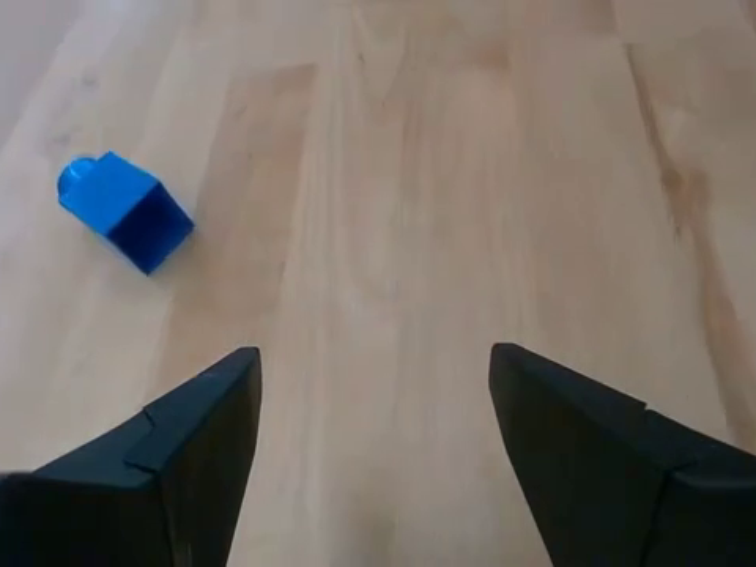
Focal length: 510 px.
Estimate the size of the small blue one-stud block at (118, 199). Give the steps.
True size ~ 6.0 cm
Edge pixels: (73, 162), (175, 246)
Size in pixels = sqrt((175 - 73)**2 + (246 - 162)**2) = 132 px
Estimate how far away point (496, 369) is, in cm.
10.4
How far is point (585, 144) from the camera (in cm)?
19.9
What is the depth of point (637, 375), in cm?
15.3
